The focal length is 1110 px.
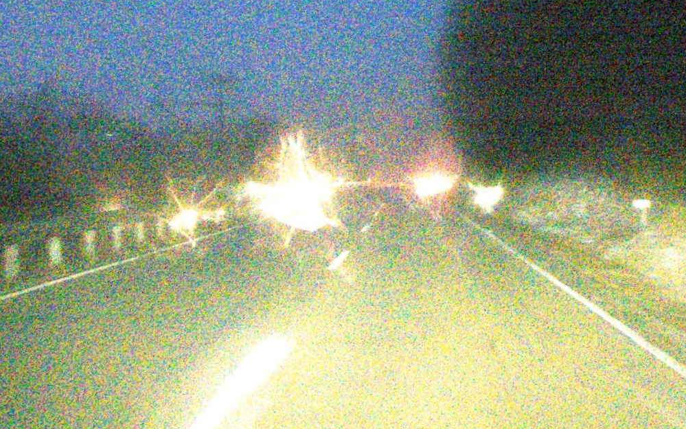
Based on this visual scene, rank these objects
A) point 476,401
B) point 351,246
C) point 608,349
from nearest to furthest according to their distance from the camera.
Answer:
point 476,401, point 608,349, point 351,246

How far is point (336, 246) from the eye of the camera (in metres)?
23.6

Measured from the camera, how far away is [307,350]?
32.4ft

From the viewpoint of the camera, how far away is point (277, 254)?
823 inches

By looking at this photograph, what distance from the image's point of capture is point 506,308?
1256 centimetres

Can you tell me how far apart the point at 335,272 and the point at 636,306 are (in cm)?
578

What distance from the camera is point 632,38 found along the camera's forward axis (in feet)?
105

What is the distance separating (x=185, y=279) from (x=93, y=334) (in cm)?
626

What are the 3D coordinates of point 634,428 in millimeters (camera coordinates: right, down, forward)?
(1756, 1231, 6609)

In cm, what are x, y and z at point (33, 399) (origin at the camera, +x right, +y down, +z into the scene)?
(-208, 118, 771)

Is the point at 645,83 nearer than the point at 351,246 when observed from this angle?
No

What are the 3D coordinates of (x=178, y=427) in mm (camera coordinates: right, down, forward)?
(-984, 1222, 6842)

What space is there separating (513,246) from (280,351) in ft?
48.4

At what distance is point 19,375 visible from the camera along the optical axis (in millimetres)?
8363

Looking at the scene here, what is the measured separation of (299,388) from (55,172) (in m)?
49.5

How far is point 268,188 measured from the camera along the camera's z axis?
140 feet

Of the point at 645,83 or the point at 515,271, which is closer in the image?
the point at 515,271

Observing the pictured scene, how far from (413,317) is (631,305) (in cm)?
275

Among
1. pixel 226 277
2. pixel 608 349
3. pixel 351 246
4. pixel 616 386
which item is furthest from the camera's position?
pixel 351 246

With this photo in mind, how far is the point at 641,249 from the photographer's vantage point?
17.6 m

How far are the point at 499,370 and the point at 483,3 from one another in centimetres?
3950

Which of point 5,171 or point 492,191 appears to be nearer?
point 492,191

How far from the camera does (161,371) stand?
8642 mm
